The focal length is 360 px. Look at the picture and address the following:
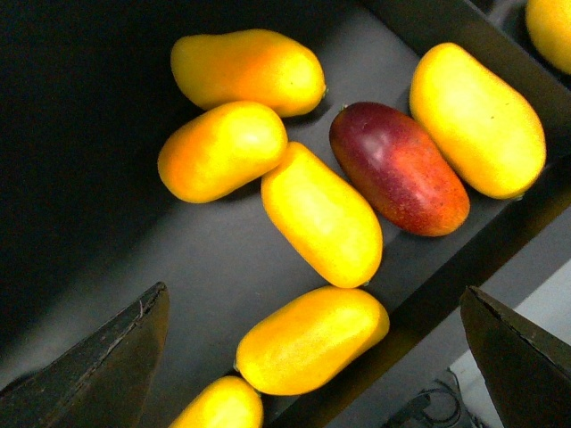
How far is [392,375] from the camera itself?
21.4cm

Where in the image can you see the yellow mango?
(312,350)

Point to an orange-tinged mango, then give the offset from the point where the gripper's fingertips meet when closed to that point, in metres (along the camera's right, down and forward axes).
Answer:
(223, 150), offset (-0.048, -0.066, 0.127)

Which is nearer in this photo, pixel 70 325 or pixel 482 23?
pixel 482 23

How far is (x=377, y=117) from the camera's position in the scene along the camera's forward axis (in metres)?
0.236

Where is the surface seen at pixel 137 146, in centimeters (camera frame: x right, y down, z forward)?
(-12.9, -6.3, 30.8)

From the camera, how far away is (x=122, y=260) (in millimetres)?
308

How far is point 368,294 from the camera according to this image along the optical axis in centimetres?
26.0

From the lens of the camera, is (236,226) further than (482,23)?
Yes

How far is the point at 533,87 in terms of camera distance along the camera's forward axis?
0.740 ft

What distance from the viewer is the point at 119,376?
0.074m

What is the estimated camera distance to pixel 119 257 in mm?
308

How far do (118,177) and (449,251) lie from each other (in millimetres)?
284

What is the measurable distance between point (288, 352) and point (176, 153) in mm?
159

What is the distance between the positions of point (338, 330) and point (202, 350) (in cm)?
12.6

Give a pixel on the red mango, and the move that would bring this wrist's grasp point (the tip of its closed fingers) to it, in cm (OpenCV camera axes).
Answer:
(399, 168), offset (6.5, -5.5, 12.8)

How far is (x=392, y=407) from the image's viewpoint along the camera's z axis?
21.5 cm

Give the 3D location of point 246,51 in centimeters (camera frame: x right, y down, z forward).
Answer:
(-2.7, -11.6, 24.4)

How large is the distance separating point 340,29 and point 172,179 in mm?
185
